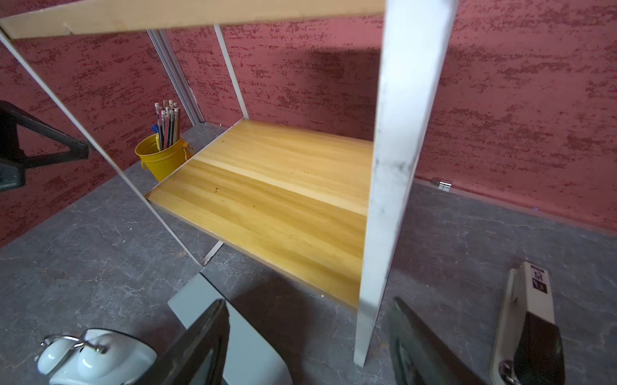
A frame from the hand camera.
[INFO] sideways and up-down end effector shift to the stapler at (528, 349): 216 mm to the right and 137 mm down
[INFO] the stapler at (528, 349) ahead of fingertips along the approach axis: 62 mm
